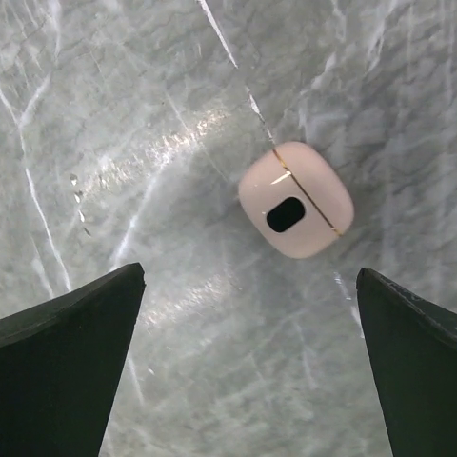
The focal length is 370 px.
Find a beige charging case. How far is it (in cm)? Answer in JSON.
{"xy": [296, 200], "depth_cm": 17.0}
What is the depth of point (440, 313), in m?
0.10
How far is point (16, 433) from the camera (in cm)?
7.7
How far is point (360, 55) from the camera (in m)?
0.18
